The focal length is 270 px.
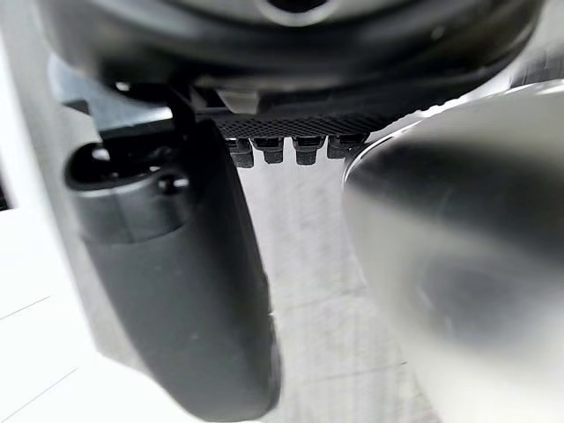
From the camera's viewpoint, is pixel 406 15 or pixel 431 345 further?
pixel 431 345

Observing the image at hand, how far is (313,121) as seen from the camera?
0.078 metres

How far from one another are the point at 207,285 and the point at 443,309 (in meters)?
0.064

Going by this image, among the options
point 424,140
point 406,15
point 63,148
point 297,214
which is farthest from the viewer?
point 63,148

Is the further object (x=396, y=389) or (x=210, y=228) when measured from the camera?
(x=396, y=389)

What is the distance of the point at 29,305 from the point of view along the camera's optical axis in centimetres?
110.6

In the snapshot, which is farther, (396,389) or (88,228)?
(396,389)

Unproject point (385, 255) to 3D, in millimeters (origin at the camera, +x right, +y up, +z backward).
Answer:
(35, -14, -94)

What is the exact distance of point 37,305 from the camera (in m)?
1.132

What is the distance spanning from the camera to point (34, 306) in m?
1.125

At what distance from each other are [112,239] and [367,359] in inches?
37.38

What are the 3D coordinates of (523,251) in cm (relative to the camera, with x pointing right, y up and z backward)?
(5.9, -0.9, -6.6)

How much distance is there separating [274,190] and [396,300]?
0.700 metres

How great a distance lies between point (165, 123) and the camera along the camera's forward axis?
53 mm

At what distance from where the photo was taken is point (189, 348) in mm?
66

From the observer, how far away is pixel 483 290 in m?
0.068

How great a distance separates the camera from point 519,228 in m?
0.068

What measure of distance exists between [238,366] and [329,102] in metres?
0.072

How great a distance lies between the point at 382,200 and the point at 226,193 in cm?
10.3

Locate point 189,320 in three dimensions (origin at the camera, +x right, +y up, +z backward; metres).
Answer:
(-0.023, -0.025, -0.062)

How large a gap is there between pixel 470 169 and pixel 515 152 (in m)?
0.018

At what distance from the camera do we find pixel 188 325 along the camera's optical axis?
2.47 inches

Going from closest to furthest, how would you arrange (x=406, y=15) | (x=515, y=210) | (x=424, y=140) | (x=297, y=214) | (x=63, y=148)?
(x=406, y=15) < (x=515, y=210) < (x=424, y=140) < (x=297, y=214) < (x=63, y=148)
